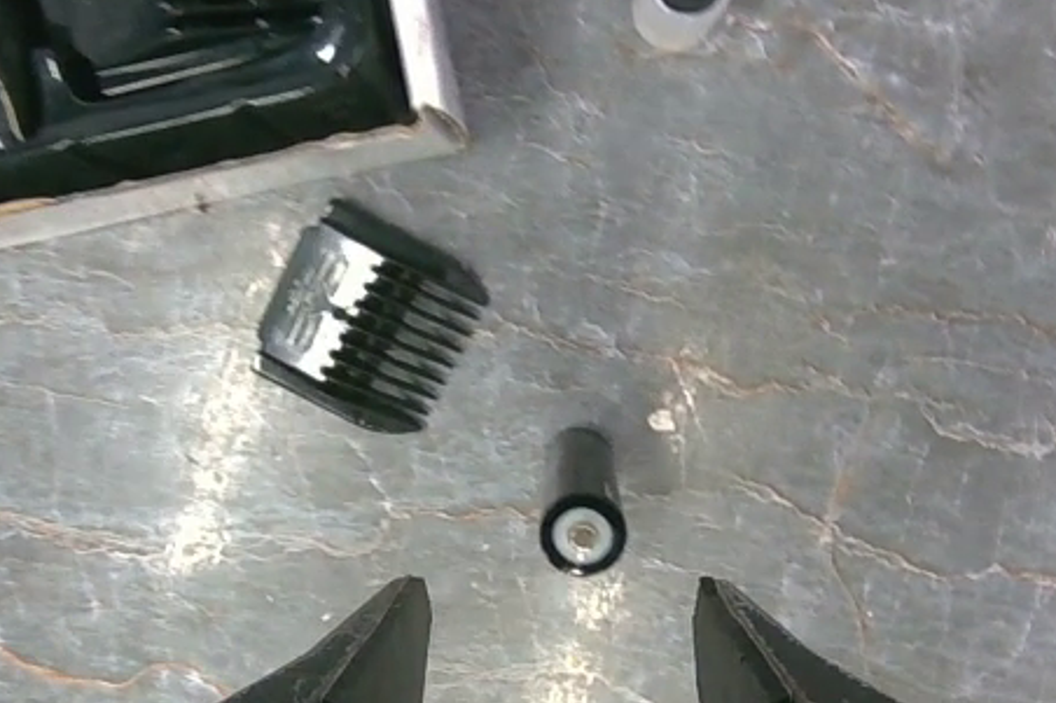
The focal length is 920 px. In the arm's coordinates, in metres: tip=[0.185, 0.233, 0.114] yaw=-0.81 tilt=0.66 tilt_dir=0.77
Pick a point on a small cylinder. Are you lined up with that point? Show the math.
Small cylinder: pixel (585, 533)
Spot straight below the gripper: (564, 535)
Gap right in the picture: about 0.004 m
Gap up in the picture: about 0.000 m
Picture right, in the arm's axes = (cos(yaw), sin(yaw)) = (cos(-0.81), sin(-0.81)) = (0.689, -0.724)
Picture up, in the arm's axes = (-sin(yaw), cos(yaw)) = (0.724, 0.689)
Move = gap right * picture right + gap up * picture up = 0.004 * (0.689, -0.724) + 0.000 * (0.724, 0.689) = (0.003, -0.003) m
Goal = tip + move = (0.185, 0.233) + (0.003, -0.003) = (0.188, 0.230) m
Distance to move = sqrt(0.003^2 + (-0.003)^2) = 0.004 m
Lined up (within 0.02 m)? 0.004 < 0.02, so yes
